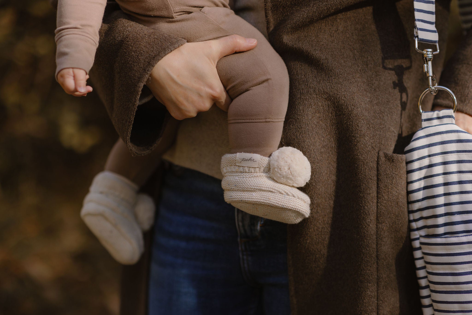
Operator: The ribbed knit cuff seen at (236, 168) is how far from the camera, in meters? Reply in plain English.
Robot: The ribbed knit cuff seen at (236, 168) sits 0.475 meters from the camera.
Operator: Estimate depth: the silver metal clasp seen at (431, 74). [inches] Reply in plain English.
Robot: In camera coordinates, the silver metal clasp seen at (431, 74) has a depth of 19.2 inches.
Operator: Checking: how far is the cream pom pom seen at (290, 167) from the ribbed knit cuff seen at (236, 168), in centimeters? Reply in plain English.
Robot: A string stretched from the cream pom pom seen at (290, 167) to the ribbed knit cuff seen at (236, 168) would measure 6.3 centimeters.
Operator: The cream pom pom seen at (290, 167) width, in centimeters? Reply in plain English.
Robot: Width-wise, the cream pom pom seen at (290, 167) comes in at 5.0 centimeters.
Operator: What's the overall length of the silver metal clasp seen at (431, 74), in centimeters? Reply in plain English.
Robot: The longest visible dimension of the silver metal clasp seen at (431, 74) is 9.8 centimeters.
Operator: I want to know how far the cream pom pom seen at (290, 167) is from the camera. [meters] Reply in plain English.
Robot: The distance from the camera to the cream pom pom seen at (290, 167) is 0.453 meters.
